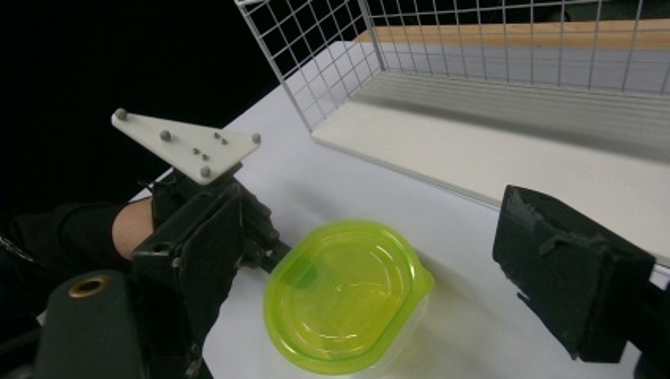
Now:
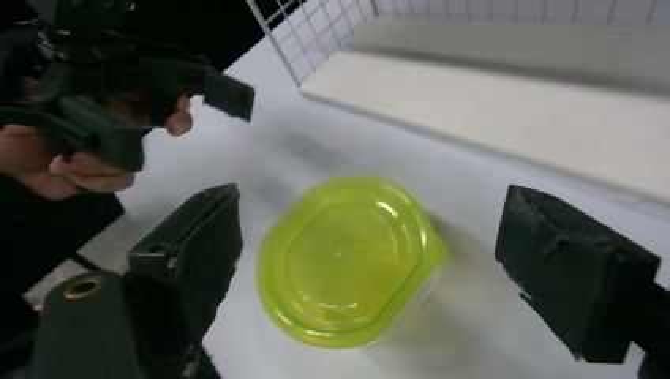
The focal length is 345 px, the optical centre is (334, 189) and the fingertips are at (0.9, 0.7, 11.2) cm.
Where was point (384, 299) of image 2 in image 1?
[378, 331]
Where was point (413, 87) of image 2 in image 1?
[414, 138]
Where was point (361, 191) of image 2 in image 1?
[359, 234]
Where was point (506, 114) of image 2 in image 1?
[499, 166]
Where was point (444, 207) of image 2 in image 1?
[436, 249]
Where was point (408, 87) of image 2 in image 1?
[410, 138]
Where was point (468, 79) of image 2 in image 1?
[465, 133]
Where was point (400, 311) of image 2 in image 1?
[392, 341]
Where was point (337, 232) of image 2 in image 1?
[336, 270]
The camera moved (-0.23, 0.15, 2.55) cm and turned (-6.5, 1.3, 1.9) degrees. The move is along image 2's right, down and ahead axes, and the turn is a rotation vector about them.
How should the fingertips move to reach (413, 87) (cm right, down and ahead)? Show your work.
In image 1: (414, 138)
Lens distortion: small
With the camera's turn undone = (414, 138) rotated by (6.5, -1.3, -1.9) degrees = (405, 95)
Shift in x = 405 − 413 = -8 px, too small to triangulate
Estimated depth ≈ 33.4 cm
Right of the camera = (x − centre x) × depth / focal length = (413 − 334) × 33.4 / 345 = 7.6 cm
Down from the camera = (y − centre y) × depth / focal length = (87 − 189) × 33.4 / 345 = -9.9 cm
From the fingertips = (right, down, depth) − fingertips = (7.6, -9.9, 33.4) − (0.9, 0.7, 11.2) = (6.7, -10.6, 22.2) cm
Is that point where the fingertips would close? no
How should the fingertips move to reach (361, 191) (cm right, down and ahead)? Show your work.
In image 1: (359, 234)
Lens distortion: small
With the camera's turn undone = (359, 234) rotated by (6.5, -1.3, -1.9) degrees = (352, 194)
Shift in x = 352 − 361 = -9 px, too small to triangulate
Estimated depth ≈ 20.8 cm
Right of the camera = (x − centre x) × depth / focal length = (361 − 334) × 20.8 / 345 = 1.6 cm
Down from the camera = (y − centre y) × depth / focal length = (191 − 189) × 20.8 / 345 = 0.1 cm
From the fingertips = (right, down, depth) − fingertips = (1.6, 0.1, 20.8) − (0.9, 0.7, 11.2) = (0.7, -0.6, 9.6) cm
Is that point where the fingertips would close? no
